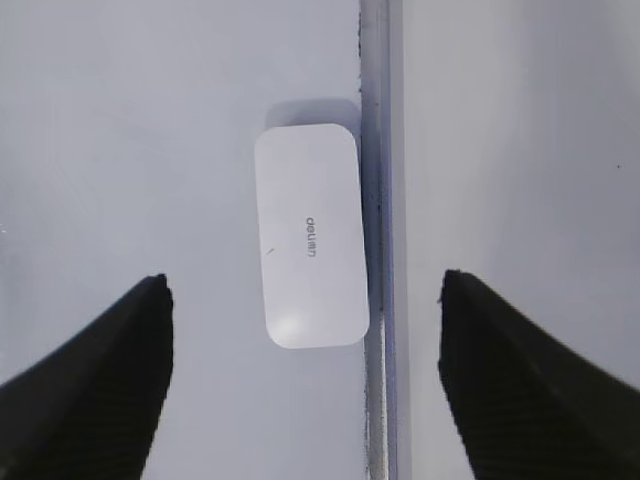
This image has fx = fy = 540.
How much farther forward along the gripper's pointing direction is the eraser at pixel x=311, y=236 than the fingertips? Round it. 18 cm
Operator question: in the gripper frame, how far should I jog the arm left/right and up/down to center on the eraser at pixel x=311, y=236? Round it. 1 cm to the right / 8 cm down
